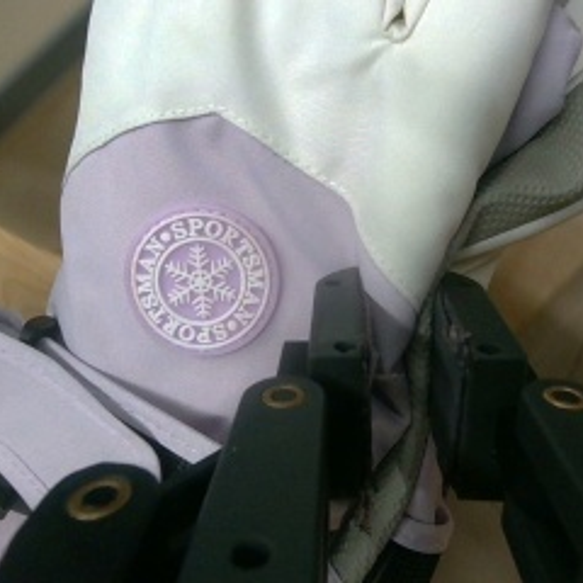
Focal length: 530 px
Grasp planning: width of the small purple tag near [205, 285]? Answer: The small purple tag near [205, 285]: about 3.0 centimeters.
